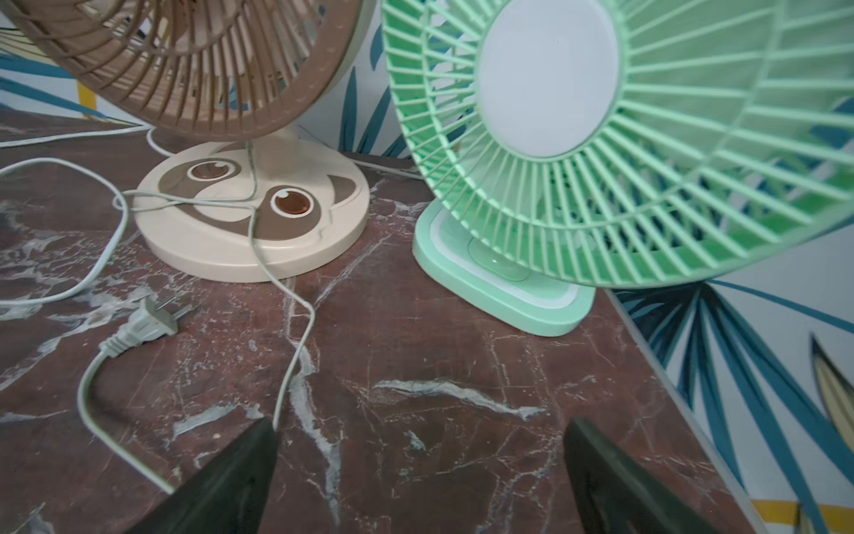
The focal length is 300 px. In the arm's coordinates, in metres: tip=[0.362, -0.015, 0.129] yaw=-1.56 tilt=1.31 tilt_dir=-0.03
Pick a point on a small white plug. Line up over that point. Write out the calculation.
Small white plug: at (152, 323)
Spot straight below the gripper: (389, 517)
Gap right in the picture ≈ -0.171 m
Gap up in the picture ≈ 0.087 m
Picture right, in the arm's axes = (cos(yaw), sin(yaw)) = (cos(-1.56), sin(-1.56)) = (0.011, -1.000)
Picture up, in the arm's axes = (-sin(yaw), cos(yaw)) = (1.000, 0.011)
Move = gap right × picture right + gap up × picture up = -0.171 × (0.011, -1.000) + 0.087 × (1.000, 0.011) = (0.085, 0.172) m
Goal = tip + move = (0.362, -0.015) + (0.085, 0.172) = (0.447, 0.157) m
Length of the move = √(0.085² + 0.172²) = 0.192 m
Lined up before moving (within 0.02 m)? 0.192 ≥ 0.02, so no
